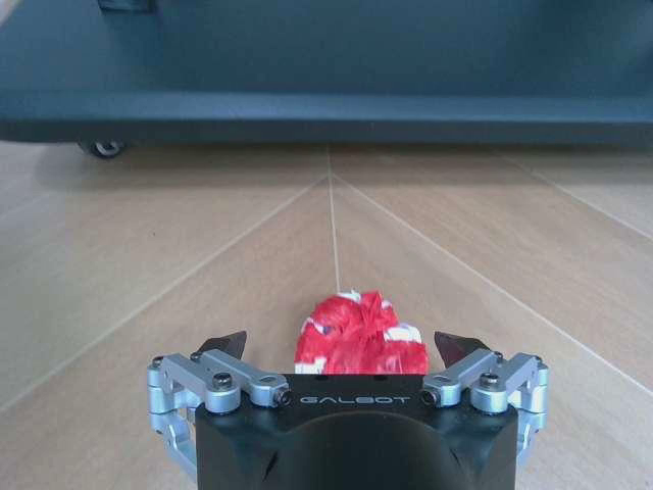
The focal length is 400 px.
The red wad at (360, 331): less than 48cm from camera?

yep

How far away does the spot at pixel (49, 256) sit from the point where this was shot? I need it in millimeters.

285mm.

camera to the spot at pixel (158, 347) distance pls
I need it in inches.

Roughly 9.9in from the viewpoint.

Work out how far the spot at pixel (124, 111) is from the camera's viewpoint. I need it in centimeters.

25.9cm.

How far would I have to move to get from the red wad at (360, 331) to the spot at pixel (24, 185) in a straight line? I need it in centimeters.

Best guess: 29.8cm.

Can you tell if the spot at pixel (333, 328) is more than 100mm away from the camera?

yep

